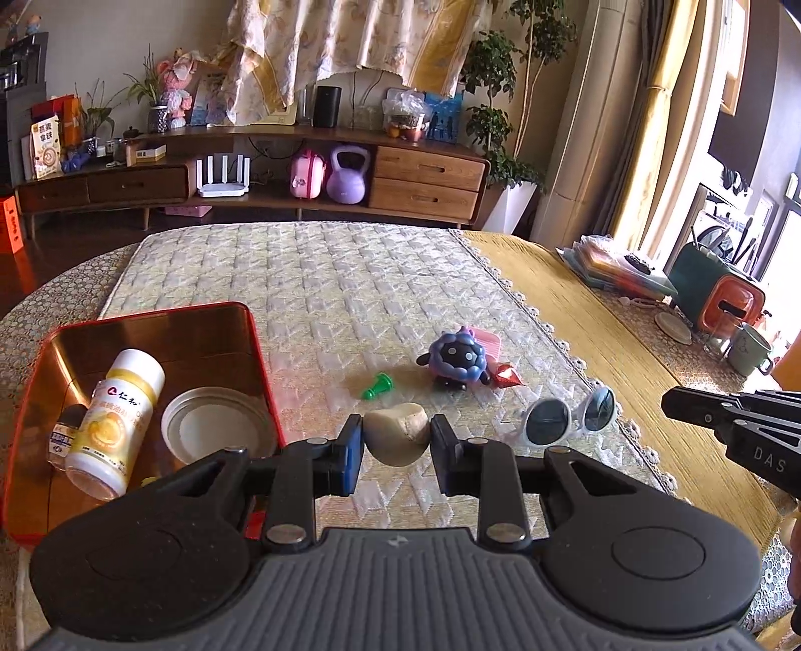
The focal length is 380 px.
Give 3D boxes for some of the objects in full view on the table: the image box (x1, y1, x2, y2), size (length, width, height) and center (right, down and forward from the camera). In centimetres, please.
1. green push pin: [361, 372, 393, 400], [2.3, 1.3, 1.5], [-2.0, 5.2, 30.6] cm

